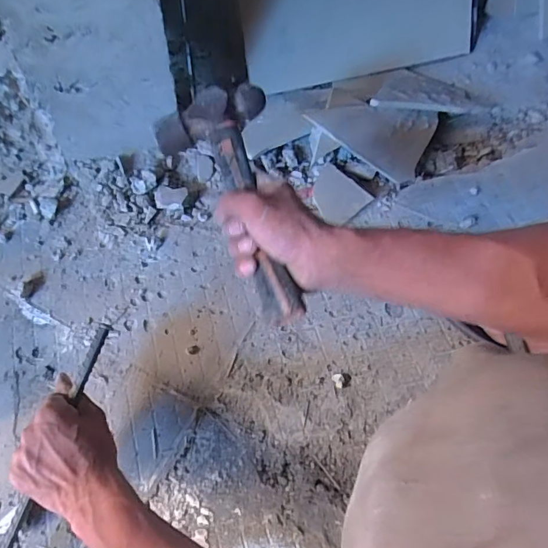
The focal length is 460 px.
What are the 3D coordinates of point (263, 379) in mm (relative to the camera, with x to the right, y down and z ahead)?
(-15, 130, 551)

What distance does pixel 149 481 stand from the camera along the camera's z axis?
0.487 meters

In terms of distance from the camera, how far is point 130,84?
0.615 m

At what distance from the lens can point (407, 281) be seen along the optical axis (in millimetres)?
366

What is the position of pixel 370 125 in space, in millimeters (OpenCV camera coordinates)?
(140, -218, 711)

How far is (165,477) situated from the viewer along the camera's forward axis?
1.606 ft

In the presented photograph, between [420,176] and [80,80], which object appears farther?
[420,176]

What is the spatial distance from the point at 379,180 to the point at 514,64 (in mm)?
352

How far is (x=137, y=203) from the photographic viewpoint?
0.668m

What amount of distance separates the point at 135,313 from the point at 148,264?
0.075 m

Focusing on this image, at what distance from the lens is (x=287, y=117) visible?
76.6cm

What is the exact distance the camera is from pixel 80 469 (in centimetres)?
39.0

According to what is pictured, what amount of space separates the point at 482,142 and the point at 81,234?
0.635 metres

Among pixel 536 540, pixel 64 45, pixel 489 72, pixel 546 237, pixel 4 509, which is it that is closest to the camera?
pixel 536 540

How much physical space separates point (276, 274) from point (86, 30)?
0.390 meters

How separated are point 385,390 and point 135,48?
518 mm

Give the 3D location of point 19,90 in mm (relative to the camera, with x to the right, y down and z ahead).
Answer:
(-328, -233, 585)

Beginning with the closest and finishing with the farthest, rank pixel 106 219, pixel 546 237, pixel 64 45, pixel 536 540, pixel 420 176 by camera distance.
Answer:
1. pixel 536 540
2. pixel 546 237
3. pixel 64 45
4. pixel 106 219
5. pixel 420 176

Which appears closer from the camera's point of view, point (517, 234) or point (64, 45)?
point (517, 234)

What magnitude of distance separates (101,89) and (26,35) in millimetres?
101

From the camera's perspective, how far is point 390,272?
0.366 meters

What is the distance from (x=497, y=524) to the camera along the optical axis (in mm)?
113

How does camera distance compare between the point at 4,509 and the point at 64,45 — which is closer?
the point at 4,509
